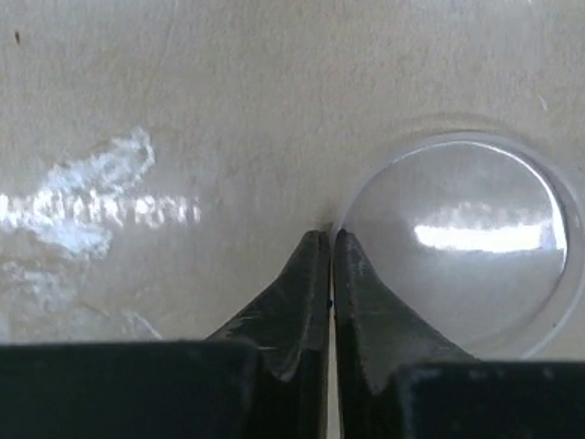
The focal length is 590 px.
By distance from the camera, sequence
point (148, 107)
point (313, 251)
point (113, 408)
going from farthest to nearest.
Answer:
1. point (148, 107)
2. point (313, 251)
3. point (113, 408)

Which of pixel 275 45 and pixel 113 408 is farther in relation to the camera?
pixel 275 45

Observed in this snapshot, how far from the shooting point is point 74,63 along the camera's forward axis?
14.4 cm

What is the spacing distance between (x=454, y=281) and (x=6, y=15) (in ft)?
0.423

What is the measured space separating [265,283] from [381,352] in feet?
0.281

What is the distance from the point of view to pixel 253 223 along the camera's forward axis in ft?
0.506

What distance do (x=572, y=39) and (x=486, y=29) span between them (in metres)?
0.021

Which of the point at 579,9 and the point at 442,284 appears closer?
the point at 579,9

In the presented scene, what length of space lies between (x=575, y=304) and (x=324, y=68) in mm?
92

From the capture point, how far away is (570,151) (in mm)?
142

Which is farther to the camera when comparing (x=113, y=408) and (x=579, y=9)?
(x=579, y=9)

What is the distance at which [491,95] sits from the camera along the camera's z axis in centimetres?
13.9

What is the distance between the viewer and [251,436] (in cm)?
4.1

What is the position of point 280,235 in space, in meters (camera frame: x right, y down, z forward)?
(-0.003, 0.004, 0.155)

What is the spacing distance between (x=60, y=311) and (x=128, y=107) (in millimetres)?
60

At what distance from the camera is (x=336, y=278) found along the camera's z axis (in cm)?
11.5

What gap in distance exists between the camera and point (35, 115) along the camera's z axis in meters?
0.149

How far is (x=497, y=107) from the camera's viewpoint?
140 mm

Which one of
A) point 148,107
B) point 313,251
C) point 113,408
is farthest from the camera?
point 148,107

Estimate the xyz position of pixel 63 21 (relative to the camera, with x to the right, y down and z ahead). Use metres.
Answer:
(-0.054, -0.047, 0.141)

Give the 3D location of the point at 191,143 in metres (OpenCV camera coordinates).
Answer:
(-0.025, -0.019, 0.149)

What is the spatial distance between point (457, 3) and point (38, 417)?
0.417 feet

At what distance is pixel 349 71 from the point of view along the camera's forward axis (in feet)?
0.458
